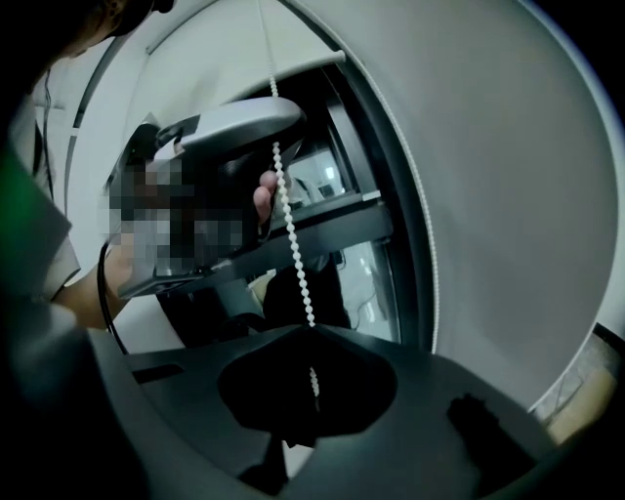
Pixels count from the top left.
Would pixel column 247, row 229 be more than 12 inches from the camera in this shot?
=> no
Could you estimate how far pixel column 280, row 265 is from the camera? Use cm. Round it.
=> In this image, the depth of pixel column 280, row 265 is roughly 32 centimetres.
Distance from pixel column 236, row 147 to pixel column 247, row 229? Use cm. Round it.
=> Measured point to point, pixel column 247, row 229 and pixel column 236, row 147 are 7 centimetres apart.
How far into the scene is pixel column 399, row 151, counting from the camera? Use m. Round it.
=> The depth of pixel column 399, row 151 is 0.19 metres.
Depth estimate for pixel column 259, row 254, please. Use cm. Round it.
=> In this image, the depth of pixel column 259, row 254 is roughly 32 centimetres.
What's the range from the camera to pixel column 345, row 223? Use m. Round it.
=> Pixel column 345, row 223 has a depth from the camera of 0.28 metres.
